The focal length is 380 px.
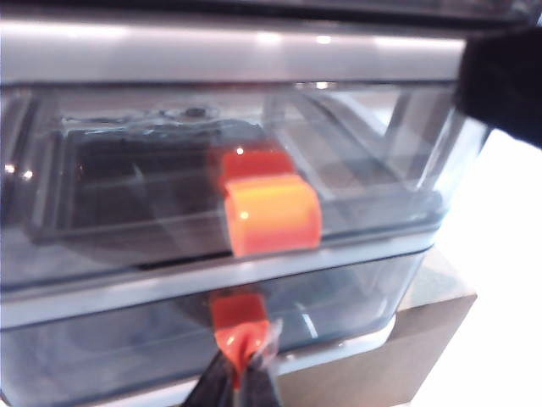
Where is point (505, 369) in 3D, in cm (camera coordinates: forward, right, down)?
(24.9, 14.6, 10.6)

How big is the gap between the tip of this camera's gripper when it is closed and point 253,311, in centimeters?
1.1

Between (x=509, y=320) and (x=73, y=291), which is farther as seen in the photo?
(x=509, y=320)

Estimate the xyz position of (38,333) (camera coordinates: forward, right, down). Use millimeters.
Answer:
(89, -55, 30)

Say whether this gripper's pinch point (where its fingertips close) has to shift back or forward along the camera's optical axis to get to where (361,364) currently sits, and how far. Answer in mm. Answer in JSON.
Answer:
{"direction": "forward", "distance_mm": 78}

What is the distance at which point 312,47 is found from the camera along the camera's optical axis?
0.212 ft

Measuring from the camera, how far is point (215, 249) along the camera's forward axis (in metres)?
0.087

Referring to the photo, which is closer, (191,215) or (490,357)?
(191,215)

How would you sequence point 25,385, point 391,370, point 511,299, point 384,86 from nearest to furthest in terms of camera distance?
point 384,86, point 25,385, point 391,370, point 511,299

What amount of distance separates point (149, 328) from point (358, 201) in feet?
0.198

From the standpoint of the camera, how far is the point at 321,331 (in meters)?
0.121

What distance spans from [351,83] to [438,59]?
0.056 feet

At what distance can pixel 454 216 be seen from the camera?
0.387 metres

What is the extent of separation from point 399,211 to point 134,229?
0.064 meters

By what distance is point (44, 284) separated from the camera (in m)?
0.081

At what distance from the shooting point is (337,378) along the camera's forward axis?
17.3 centimetres

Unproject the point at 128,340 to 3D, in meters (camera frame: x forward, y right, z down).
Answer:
(0.096, -0.037, 0.034)

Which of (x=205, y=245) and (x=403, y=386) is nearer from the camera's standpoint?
(x=205, y=245)

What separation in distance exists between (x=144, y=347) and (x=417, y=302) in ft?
0.373

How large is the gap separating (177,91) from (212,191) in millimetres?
23

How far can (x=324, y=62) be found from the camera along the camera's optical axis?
66 mm

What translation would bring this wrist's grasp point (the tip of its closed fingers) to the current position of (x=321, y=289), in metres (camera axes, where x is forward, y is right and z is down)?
(0.013, 0.021, -0.014)

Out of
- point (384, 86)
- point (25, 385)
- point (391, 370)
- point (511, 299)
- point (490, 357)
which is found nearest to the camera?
point (384, 86)

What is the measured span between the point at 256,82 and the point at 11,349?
0.274ft

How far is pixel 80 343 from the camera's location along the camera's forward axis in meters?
0.093

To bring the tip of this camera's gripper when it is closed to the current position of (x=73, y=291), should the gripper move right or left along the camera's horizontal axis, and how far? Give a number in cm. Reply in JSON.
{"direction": "left", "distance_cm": 3.5}

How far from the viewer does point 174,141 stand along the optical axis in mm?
70
